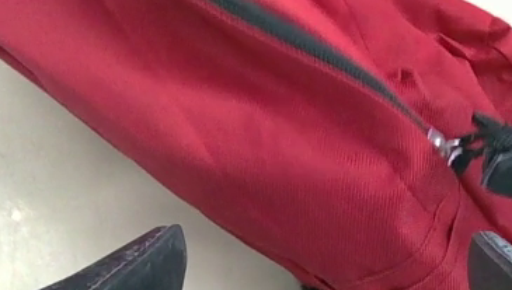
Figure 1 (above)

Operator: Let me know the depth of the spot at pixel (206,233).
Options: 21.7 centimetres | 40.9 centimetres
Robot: 40.9 centimetres
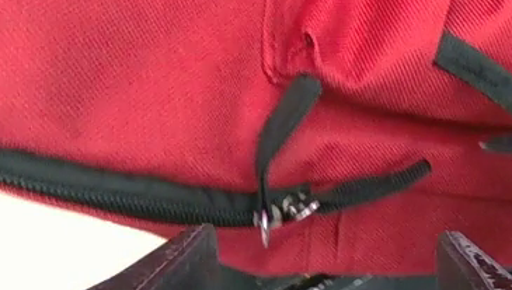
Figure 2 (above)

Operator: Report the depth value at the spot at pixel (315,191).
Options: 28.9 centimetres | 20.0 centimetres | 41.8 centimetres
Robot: 20.0 centimetres
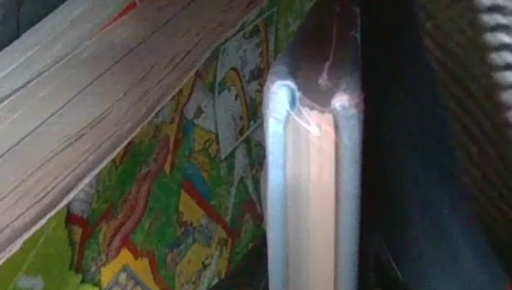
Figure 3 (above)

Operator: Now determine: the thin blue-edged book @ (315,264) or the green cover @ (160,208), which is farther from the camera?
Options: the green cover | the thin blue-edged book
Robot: the green cover
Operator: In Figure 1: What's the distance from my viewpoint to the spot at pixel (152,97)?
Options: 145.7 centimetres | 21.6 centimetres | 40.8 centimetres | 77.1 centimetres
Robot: 21.6 centimetres
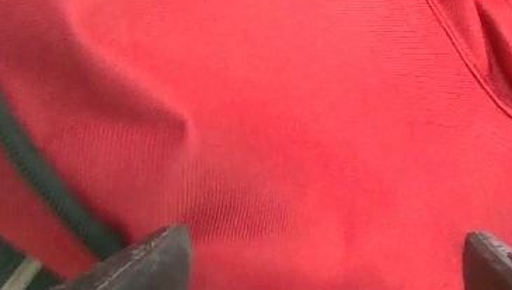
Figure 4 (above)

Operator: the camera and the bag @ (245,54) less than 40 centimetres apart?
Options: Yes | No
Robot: Yes
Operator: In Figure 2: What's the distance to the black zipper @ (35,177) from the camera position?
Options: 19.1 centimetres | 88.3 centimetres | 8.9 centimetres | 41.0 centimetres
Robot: 19.1 centimetres
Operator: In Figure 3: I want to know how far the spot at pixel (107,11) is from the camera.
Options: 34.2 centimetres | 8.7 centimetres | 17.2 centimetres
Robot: 17.2 centimetres
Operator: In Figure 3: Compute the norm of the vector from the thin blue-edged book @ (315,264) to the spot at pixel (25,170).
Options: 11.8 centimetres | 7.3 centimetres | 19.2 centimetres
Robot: 7.3 centimetres
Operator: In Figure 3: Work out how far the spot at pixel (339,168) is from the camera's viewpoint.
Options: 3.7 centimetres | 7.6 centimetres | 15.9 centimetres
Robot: 7.6 centimetres
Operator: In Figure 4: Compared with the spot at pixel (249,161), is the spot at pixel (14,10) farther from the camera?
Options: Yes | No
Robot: No
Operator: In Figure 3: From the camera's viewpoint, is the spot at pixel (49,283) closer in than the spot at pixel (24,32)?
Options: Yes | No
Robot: Yes
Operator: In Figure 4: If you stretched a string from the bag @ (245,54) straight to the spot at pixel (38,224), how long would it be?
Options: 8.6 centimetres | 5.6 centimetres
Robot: 8.6 centimetres
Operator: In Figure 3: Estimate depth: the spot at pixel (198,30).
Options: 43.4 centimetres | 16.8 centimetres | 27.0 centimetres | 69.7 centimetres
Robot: 16.8 centimetres
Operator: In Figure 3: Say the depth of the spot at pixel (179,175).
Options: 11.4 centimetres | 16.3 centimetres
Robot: 16.3 centimetres
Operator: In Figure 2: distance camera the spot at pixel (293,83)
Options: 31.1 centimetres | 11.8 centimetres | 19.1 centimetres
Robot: 19.1 centimetres
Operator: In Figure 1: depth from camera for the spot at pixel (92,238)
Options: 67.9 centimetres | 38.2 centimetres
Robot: 38.2 centimetres
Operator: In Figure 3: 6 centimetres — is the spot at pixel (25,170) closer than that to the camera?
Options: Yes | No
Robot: No
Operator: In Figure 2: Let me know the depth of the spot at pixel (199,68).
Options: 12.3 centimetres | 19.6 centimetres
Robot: 19.6 centimetres
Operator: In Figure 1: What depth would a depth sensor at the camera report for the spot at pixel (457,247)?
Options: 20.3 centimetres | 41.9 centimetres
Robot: 20.3 centimetres
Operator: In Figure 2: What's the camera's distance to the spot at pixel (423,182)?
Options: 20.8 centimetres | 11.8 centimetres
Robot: 20.8 centimetres
